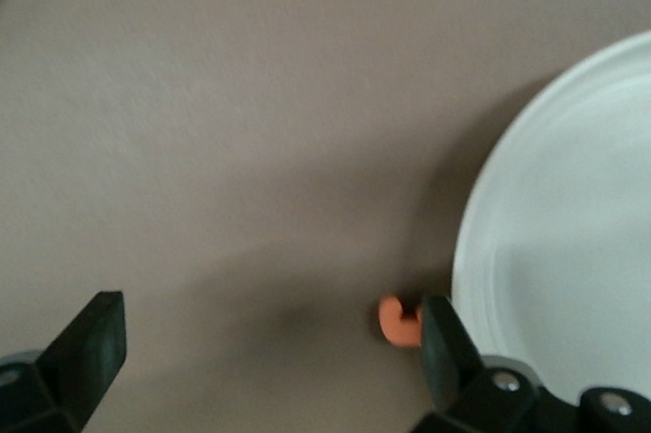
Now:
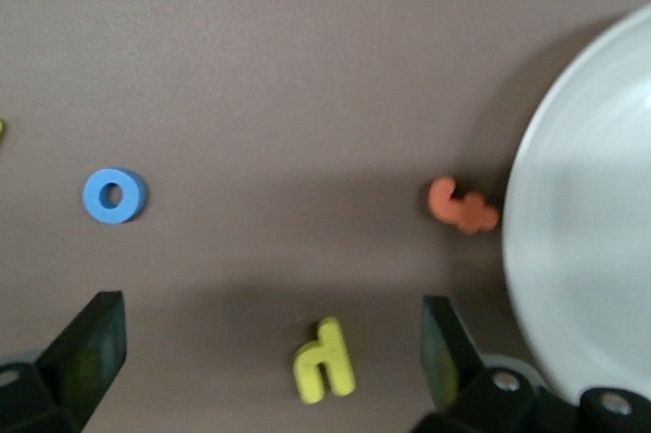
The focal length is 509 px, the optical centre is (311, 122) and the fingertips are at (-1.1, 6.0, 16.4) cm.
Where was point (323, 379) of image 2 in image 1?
out of view
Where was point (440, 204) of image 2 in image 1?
[392, 326]
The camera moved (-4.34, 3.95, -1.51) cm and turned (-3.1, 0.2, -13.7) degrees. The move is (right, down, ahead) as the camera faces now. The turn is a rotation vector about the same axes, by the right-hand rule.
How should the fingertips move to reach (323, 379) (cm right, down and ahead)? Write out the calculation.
In image 1: out of view, so can't triangulate
Depth by eye ≈ 23.1 cm
Right of the camera = (x - centre x) × depth / focal length = (323 - 311) × 23.1 / 509 = 0.5 cm
Down from the camera = (y - centre y) × depth / focal length = (379 - 122) × 23.1 / 509 = 11.7 cm
Offset = (right, down, depth) - fingertips = (0.5, 11.7, 23.1) - (-1.1, 6.0, 16.4) = (1.6, 5.7, 6.7) cm
Would closing now pinch that exact spot? no
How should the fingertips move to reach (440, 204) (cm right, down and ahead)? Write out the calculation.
In image 1: (392, 326)
Lens distortion: small
Corrected for the turn = (392, 326) rotated by (3.1, -0.2, 13.7) degrees = (342, 308)
Parallax in y = 308 - 204 = 104 px
Pixels from centre = 308 - 122 = 186 px
Depth = (focal length × move down - pixels from centre × move ahead) / parallax = (509 × 3.95 - 186 × (-1.51)) / 104 = (2010.55 - (-280.86)) / 104 = 2291.41 / 104 = 22.0 cm
Right of the camera = (x - centre x) × depth / focal length = (440 - 311) × 22.0 / 509 = 5.6 cm
Down from the camera = (y - centre y) × depth / focal length = (204 - 122) × 22.0 / 509 = 3.5 cm
Offset = (right, down, depth) - fingertips = (5.6, 3.5, 22.0) - (-1.1, 6.0, 16.4) = (6.7, -2.5, 5.6) cm
Would closing now pinch that exact spot? no
